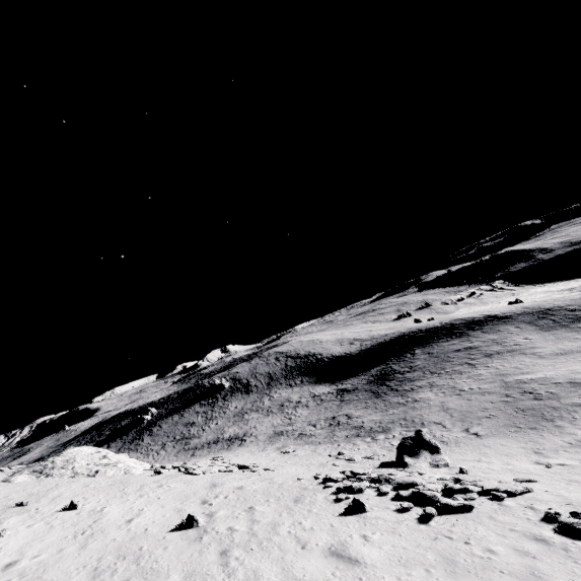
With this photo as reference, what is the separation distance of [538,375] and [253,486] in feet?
109

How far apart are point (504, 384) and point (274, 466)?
85.7ft

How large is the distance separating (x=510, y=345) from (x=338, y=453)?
3697cm

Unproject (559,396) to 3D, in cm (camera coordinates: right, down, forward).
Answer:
(2265, 919, 2803)

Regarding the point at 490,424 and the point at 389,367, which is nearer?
the point at 490,424

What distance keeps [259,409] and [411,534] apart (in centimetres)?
6647

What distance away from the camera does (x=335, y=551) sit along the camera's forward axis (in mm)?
9770

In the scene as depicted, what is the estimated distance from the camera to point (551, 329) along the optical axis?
53726mm

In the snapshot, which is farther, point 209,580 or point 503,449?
point 503,449

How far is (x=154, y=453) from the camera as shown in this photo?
65.1m

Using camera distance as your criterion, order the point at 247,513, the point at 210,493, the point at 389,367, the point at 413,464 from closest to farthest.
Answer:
the point at 247,513, the point at 210,493, the point at 413,464, the point at 389,367

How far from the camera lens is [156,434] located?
75.9 meters

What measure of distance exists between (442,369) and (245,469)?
36759mm

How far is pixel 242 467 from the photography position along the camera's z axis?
2595 cm

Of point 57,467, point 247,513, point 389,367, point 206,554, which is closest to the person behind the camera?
point 206,554

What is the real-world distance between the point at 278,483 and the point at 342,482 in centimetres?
372

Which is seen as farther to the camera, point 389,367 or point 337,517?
point 389,367

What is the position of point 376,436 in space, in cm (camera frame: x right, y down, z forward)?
(893, 1546, 3364)

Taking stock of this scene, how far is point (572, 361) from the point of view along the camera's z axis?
1479 inches

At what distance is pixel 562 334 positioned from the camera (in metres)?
50.0

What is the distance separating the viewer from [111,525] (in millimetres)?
13249

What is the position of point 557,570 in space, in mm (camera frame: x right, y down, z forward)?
(6488, 6877, 7892)

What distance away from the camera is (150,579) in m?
9.09
